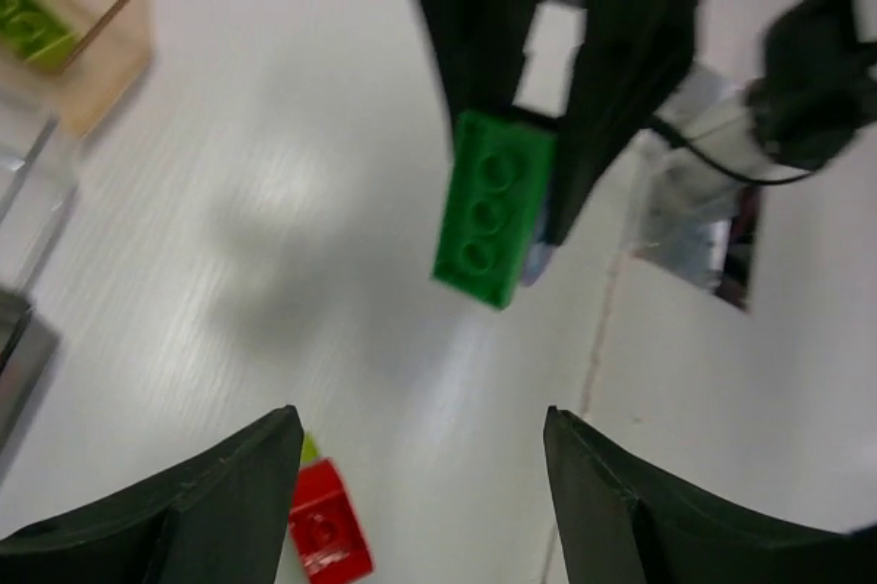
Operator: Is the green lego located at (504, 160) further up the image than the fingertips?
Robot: Yes
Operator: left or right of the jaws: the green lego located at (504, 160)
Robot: Right
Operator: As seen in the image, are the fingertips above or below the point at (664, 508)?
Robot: Above
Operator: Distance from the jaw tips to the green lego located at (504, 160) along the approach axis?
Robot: 3.3 in
